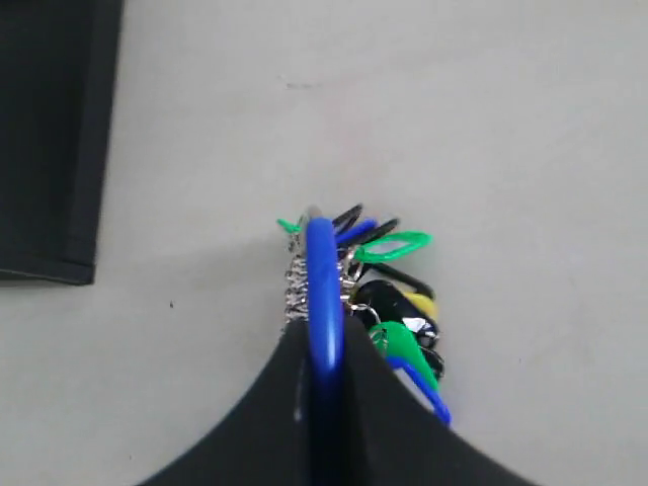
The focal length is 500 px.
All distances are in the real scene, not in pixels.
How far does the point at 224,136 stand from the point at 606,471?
25.7 centimetres

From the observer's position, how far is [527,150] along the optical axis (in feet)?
0.795

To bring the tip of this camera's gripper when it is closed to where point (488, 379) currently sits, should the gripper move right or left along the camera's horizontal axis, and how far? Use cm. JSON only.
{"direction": "right", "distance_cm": 7.5}

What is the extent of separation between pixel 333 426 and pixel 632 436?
17.5cm

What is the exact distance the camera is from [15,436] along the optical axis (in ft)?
1.024

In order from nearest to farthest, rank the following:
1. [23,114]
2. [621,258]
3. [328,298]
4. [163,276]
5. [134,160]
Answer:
[328,298] → [621,258] → [163,276] → [134,160] → [23,114]

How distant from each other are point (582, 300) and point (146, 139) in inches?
10.68

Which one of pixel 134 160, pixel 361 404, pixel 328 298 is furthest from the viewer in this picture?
pixel 134 160

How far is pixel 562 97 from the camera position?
9.51 inches

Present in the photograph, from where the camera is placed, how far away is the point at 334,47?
0.966ft

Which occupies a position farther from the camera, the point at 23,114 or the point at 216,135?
the point at 23,114

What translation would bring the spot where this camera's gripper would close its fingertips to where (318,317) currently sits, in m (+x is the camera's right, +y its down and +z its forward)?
(0.000, -0.013, -0.021)

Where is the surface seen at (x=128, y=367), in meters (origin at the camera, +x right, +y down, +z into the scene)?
(-0.114, 0.085, 0.296)

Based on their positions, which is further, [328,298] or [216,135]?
[216,135]

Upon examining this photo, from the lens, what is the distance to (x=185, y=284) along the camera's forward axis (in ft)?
0.968

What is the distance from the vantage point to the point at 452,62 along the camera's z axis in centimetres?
26.6

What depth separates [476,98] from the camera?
25.7cm

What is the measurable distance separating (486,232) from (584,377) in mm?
74

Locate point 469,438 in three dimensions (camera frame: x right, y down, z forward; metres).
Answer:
(0.064, 0.095, 0.221)

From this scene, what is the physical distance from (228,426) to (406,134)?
21.7 centimetres

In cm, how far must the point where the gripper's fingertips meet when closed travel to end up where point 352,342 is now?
2.1

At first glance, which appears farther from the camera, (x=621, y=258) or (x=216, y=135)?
(x=216, y=135)

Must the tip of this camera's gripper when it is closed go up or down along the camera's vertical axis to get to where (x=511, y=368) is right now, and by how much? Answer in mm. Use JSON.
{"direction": "down", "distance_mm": 33}

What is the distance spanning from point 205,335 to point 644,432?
0.213 meters

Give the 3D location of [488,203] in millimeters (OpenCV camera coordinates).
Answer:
(81, -9, 243)

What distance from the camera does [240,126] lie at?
30.7 centimetres

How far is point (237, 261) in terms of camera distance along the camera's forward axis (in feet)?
0.939
